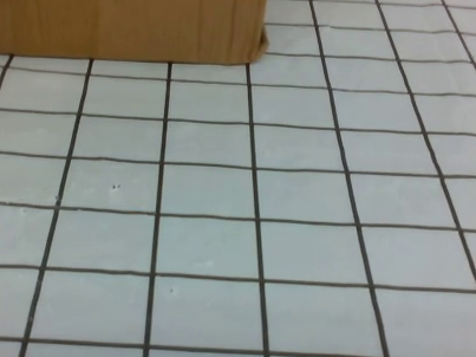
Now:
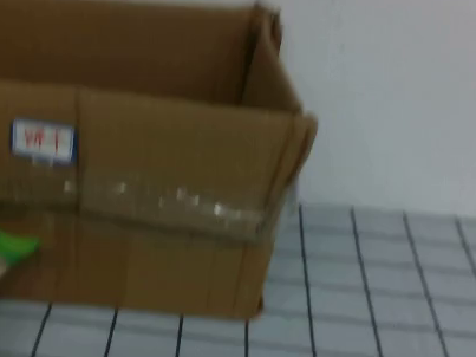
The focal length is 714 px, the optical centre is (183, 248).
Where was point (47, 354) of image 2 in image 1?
[11, 103]
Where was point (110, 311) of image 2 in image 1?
[84, 61]
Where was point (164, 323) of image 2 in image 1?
[150, 71]
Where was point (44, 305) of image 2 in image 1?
[4, 57]
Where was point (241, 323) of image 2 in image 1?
[241, 67]
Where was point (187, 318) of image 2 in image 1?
[176, 65]
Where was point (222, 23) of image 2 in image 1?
out of view
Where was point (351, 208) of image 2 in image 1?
out of view
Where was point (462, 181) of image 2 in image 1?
out of view
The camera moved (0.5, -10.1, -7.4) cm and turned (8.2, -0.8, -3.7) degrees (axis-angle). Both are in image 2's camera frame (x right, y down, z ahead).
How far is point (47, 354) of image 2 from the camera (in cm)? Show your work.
In image 1: (11, 103)
Lens distortion: small
With the camera's turn undone = (11, 103) rotated by (-8.2, 0.8, 3.7) degrees = (31, 197)
Disparity in y = 197 - 354 = -157 px
Pixels from centre = 197 - 248 = -51 px
Depth = (focal length × move down - pixels from centre × move ahead) / disparity = (714 × (-10.1) - (-51) × (-7.4)) / (-157) = (-7211.4 - 377.4) / (-157) = -7588.8 / (-157) = 48.3 cm
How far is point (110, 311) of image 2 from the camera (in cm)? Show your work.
In image 1: (84, 61)
Lens distortion: small
With the camera's turn undone = (84, 61) rotated by (-8.2, 0.8, 3.7) degrees = (105, 162)
Disparity in y = 162 - 311 = -149 px
Pixels from centre = 162 - 248 = -86 px
Depth = (focal length × move down - pixels from centre × move ahead) / disparity = (714 × (-10.1) - (-86) × (-7.4)) / (-149) = (-7211.4 - 636.4) / (-149) = -7847.8 / (-149) = 52.7 cm
